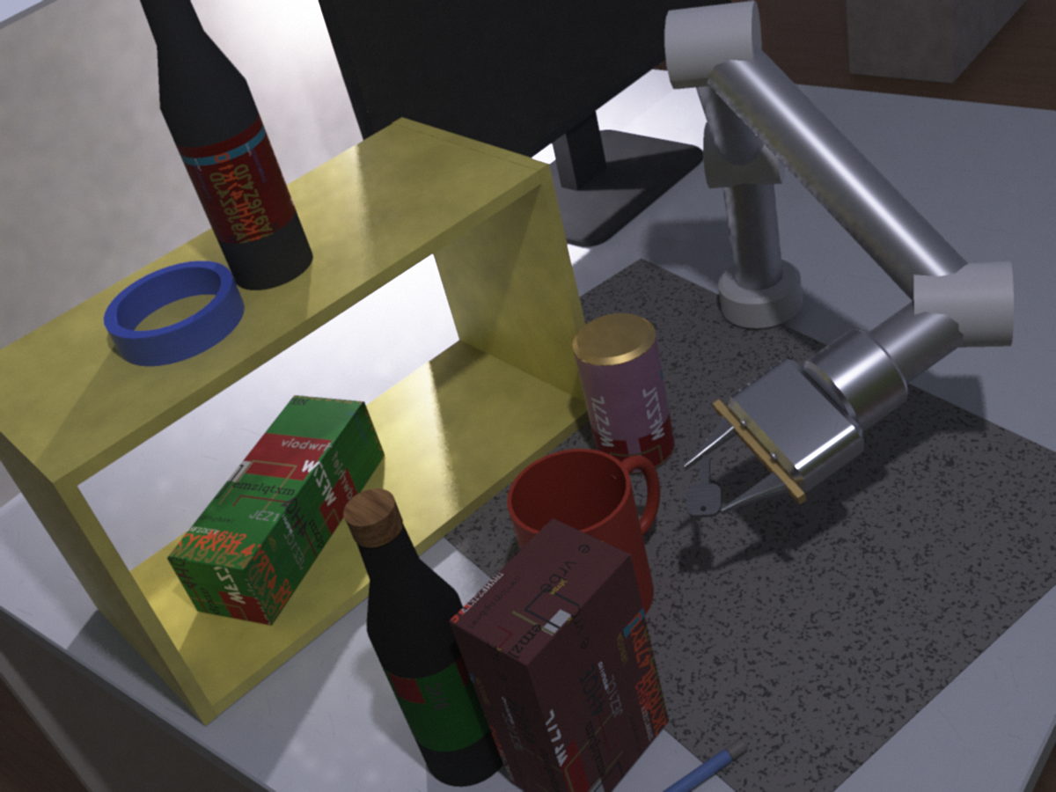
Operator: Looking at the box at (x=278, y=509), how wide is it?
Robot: approximately 0.095 m
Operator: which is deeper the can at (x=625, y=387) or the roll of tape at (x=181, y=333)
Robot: the can
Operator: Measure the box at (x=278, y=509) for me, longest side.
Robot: approximately 0.214 m
